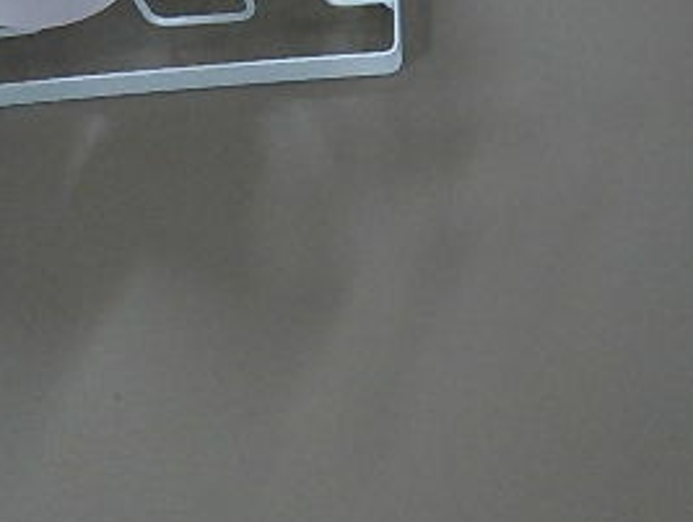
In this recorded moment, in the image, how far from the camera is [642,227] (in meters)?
0.444

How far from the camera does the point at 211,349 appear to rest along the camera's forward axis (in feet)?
1.478

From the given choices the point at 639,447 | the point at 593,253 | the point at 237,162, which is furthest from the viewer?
the point at 237,162

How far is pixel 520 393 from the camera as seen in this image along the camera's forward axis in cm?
42.7

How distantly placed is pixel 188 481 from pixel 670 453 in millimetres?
171

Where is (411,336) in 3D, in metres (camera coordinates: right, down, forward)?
(0.024, 0.028, 0.441)

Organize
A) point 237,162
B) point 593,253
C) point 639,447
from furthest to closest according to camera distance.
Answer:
point 237,162 > point 593,253 > point 639,447

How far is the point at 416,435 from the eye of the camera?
427mm

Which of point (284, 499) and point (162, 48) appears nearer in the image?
point (284, 499)

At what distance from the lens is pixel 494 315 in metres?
0.440

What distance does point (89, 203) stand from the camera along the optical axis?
0.481 m

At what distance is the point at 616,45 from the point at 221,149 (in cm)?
16.1

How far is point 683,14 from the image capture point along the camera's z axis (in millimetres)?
475

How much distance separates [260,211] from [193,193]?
28 mm

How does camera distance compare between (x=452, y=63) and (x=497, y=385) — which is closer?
(x=497, y=385)

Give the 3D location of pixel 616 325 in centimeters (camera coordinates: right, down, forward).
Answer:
(9.8, 2.3, 43.1)

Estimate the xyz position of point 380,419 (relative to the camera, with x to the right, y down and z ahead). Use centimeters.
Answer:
(1.2, 5.7, 43.1)

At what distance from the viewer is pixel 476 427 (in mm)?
425

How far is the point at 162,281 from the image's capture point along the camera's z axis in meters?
0.464

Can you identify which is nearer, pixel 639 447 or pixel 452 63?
pixel 639 447

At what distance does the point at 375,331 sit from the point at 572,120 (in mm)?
113

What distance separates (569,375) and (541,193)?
0.073 m

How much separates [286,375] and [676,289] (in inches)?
5.73
